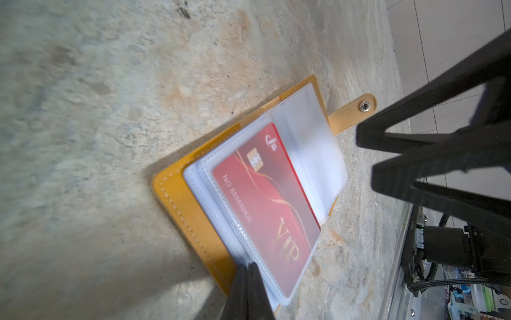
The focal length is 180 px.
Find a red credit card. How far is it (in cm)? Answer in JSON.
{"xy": [256, 178], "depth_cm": 9.9}
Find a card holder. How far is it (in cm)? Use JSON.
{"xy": [190, 196], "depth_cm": 8.1}
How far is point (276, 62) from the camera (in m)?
0.141
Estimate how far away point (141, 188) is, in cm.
7.5
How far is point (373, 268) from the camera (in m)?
0.227
